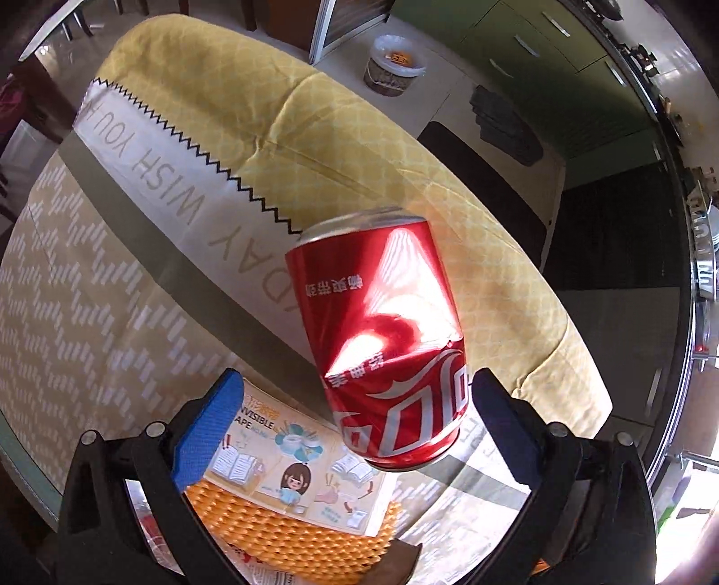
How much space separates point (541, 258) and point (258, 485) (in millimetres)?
1347

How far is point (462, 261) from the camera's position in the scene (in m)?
0.15

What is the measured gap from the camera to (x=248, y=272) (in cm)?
13.9

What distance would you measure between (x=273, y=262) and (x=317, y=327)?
62mm

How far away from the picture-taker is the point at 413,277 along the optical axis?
9.7cm

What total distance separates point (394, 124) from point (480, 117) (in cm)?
132.3

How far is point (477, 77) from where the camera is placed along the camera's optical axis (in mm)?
1026

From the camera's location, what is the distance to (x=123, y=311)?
0.12m

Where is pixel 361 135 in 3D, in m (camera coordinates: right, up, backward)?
(0.003, 0.085, -0.130)

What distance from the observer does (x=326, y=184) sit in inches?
5.62

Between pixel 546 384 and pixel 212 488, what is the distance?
9.49 inches

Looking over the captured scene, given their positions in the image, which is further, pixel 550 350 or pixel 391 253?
pixel 550 350

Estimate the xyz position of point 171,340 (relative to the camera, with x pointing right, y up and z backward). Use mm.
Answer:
(-103, -25, -127)

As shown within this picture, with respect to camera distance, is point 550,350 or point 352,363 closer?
point 352,363

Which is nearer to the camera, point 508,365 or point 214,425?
point 214,425

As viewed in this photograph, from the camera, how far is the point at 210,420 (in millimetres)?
78

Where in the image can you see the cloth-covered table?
(89, 293)

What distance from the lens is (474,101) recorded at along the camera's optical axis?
104.0 cm
